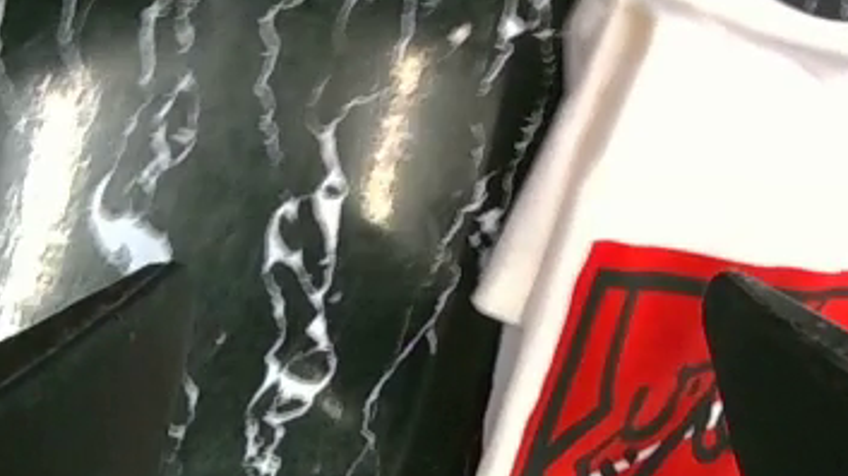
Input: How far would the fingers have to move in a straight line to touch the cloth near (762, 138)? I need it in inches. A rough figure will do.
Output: 9
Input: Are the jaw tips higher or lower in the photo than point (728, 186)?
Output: lower
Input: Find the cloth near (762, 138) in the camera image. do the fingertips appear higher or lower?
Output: lower
